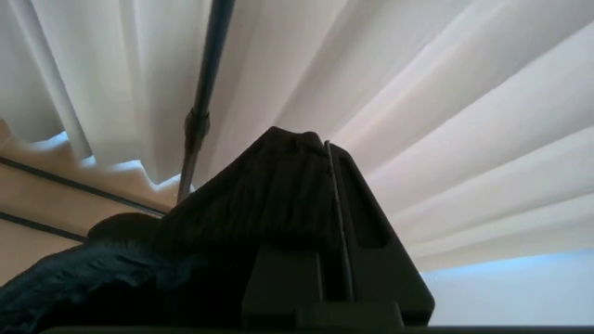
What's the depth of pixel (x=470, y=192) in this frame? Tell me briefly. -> 29.0 inches from the camera.
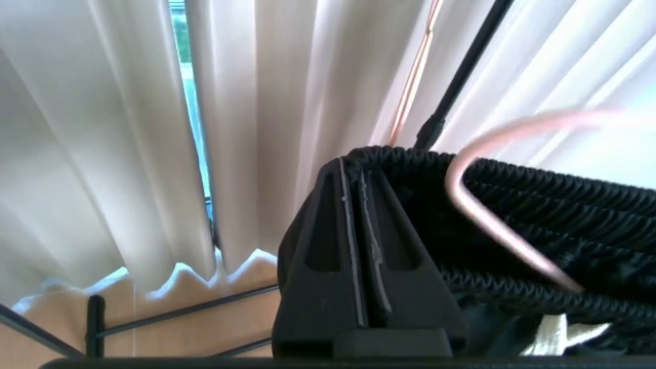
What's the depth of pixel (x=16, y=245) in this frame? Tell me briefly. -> 31.5 inches from the camera.
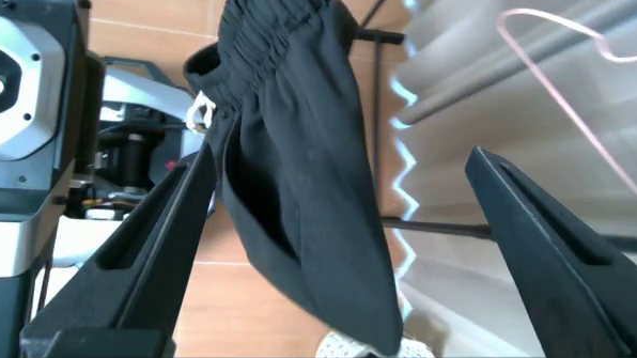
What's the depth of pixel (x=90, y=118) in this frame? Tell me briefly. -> 17.2 inches from the camera.
